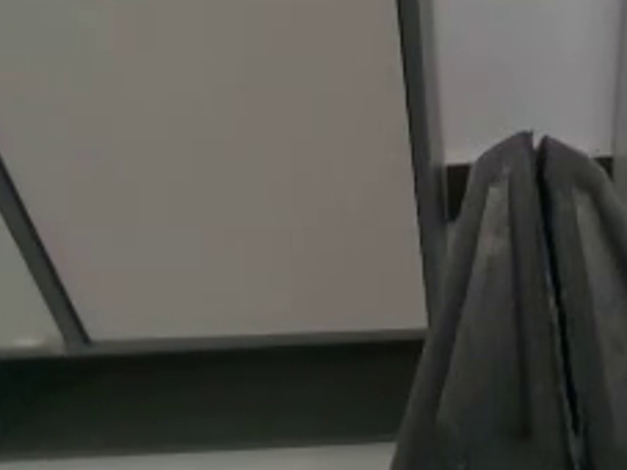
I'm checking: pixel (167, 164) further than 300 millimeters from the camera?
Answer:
yes
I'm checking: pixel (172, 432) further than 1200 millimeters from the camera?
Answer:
no
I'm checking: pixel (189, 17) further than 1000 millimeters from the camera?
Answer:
no
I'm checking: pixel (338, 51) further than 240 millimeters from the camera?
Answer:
yes
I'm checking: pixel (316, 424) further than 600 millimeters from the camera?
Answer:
yes
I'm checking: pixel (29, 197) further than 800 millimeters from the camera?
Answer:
no
